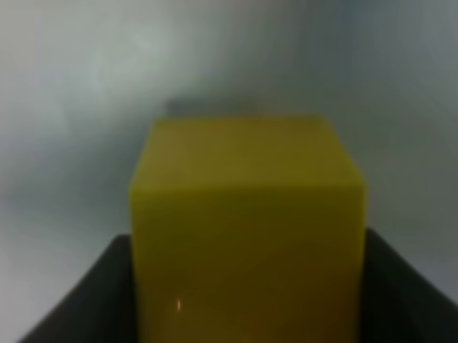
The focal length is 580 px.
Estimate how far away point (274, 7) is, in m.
0.141
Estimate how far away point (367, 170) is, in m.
0.146
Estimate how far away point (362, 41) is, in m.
0.141
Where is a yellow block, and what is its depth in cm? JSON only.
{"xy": [247, 206], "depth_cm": 9.6}
